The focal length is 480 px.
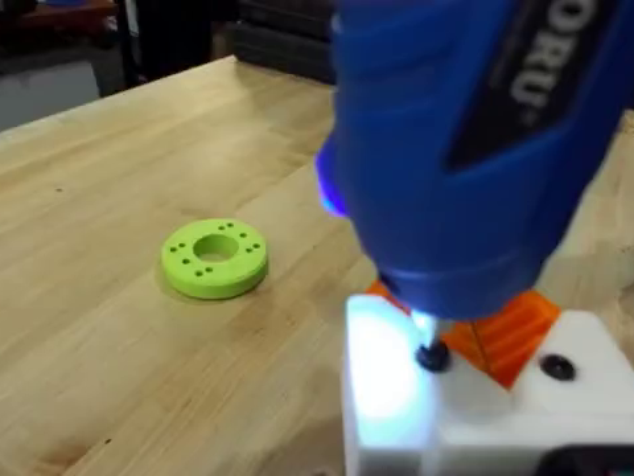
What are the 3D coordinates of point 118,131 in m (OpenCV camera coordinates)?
(-0.248, -0.133, 0.608)

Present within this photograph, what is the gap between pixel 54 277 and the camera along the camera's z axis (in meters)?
0.397

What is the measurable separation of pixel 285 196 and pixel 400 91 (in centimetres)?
43.7

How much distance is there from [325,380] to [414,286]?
0.780ft

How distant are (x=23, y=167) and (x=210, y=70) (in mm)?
374

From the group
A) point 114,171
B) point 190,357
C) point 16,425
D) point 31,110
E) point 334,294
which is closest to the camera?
point 16,425

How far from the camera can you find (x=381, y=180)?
0.323 feet

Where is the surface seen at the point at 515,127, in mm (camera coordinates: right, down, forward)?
(35, -19, 84)

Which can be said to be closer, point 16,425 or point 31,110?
point 16,425

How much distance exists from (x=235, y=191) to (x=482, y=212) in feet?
1.466

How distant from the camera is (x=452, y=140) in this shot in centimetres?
8.7

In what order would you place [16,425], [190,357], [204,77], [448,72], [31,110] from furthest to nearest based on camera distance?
[31,110] > [204,77] > [190,357] > [16,425] > [448,72]

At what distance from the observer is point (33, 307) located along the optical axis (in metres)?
0.369

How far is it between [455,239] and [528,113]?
30 mm

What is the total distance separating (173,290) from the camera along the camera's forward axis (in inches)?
15.56

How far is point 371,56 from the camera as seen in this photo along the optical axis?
8.8 centimetres

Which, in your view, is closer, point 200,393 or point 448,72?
point 448,72

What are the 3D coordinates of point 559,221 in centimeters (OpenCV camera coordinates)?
(5.3, -0.4, 10.4)

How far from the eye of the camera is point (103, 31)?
2369 mm

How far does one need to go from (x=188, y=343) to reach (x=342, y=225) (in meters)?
0.201

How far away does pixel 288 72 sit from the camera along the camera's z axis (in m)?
0.817

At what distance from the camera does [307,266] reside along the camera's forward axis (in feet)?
1.421

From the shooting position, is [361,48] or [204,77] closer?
[361,48]
